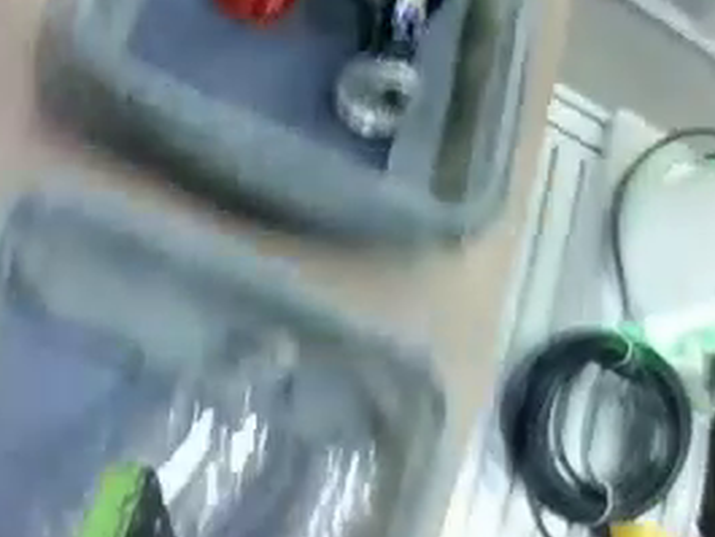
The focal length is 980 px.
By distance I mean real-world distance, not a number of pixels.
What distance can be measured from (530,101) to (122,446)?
1.125 feet

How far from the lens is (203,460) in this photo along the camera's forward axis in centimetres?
45.4

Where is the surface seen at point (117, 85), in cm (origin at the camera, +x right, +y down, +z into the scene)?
(-10.2, -7.8, 40.4)

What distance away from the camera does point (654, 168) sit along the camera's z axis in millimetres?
811

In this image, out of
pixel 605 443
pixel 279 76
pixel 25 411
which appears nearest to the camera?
pixel 25 411

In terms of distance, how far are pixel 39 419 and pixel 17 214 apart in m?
0.108

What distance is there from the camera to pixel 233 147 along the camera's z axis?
0.422 metres

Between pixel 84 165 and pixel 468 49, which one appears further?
pixel 468 49

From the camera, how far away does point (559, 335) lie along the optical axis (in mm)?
726

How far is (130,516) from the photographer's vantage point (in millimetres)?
123

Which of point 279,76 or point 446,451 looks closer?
point 446,451

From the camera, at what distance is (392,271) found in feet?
1.768

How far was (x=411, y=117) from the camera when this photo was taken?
557 mm

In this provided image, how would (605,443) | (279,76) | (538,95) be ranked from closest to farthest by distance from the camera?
1. (279,76)
2. (538,95)
3. (605,443)

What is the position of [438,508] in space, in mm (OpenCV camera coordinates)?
(37, 107, 427)

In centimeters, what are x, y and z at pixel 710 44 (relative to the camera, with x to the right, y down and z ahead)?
(79.2, -48.3, 204.3)

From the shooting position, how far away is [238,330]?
1.470 ft

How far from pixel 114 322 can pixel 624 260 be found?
464 millimetres

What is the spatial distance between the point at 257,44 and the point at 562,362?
0.339 m

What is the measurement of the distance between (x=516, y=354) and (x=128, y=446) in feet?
1.192

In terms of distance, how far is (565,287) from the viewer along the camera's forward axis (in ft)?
2.493

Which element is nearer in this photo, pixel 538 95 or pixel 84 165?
pixel 84 165

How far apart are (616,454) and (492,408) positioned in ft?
0.371
